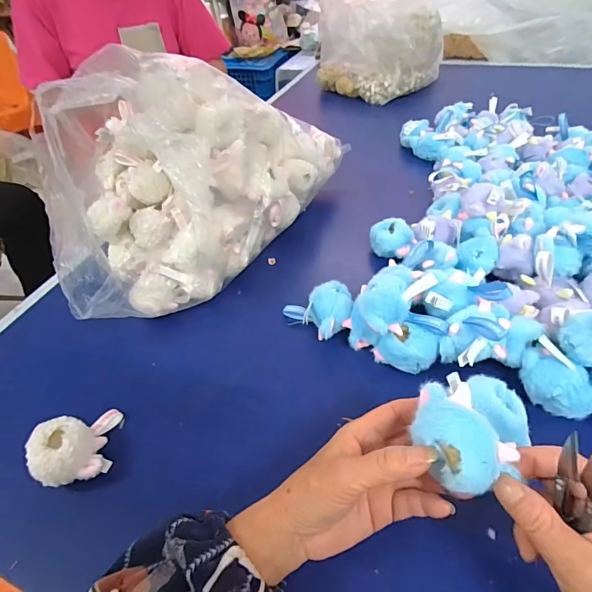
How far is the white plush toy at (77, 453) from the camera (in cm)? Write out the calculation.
Edges: (26, 462), (112, 462)
True size ≈ 7.8 cm
Size in the image = 112 - 26 = 86 px
Focal length ≈ 400 px
Depth = focal length · true size / size in the image = 400 · 7.8 / 86 = 36.3 cm
